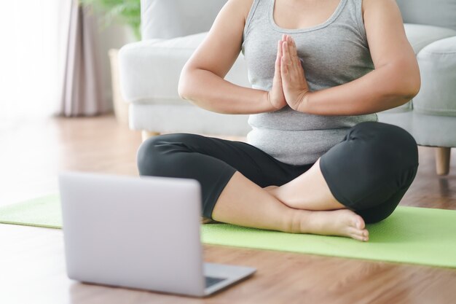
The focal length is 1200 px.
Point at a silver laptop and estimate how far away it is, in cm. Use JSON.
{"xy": [139, 235], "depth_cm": 243.3}
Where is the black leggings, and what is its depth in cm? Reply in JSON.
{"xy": [343, 165], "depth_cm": 283.6}
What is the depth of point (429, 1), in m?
4.220
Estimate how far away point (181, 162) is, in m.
2.943
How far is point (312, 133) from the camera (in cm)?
302.5
